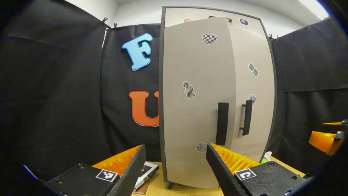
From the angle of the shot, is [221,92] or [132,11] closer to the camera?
[221,92]

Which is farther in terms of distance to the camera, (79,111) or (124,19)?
(124,19)

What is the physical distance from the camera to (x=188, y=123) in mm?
389

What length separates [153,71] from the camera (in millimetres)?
933

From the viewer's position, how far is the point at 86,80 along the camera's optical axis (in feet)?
2.33

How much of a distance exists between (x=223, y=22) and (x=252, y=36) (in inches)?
6.48

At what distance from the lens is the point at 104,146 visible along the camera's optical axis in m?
0.85

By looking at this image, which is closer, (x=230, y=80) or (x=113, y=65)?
(x=230, y=80)

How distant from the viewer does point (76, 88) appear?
2.032ft

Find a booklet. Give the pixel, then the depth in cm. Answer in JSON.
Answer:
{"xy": [146, 171], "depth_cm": 57.6}

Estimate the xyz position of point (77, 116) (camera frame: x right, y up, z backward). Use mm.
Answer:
(-658, -151, -616)

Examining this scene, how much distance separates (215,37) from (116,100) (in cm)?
88.8

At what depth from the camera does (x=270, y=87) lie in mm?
372

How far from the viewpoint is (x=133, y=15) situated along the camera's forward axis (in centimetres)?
111.4

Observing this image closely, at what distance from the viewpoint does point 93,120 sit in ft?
2.58

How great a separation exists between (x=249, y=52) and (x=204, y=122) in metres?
0.31

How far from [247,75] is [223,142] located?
0.24 m

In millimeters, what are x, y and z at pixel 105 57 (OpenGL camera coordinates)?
(-610, 396, -888)
